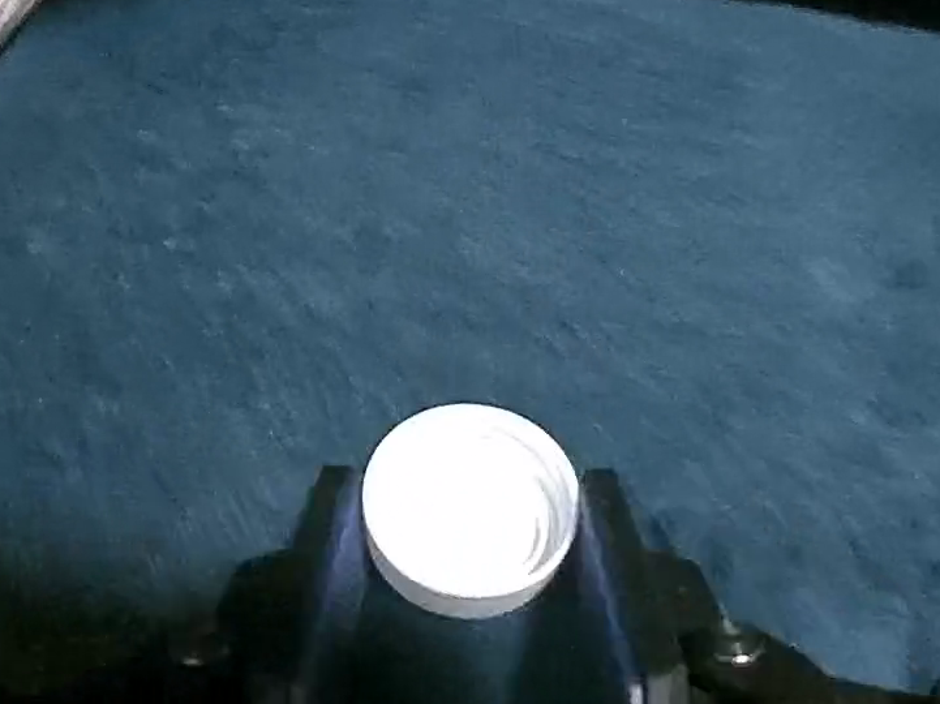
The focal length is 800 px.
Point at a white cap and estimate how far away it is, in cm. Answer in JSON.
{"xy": [470, 502], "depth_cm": 11.4}
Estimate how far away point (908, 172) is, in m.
0.210
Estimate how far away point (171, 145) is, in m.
0.160
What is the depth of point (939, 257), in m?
0.189
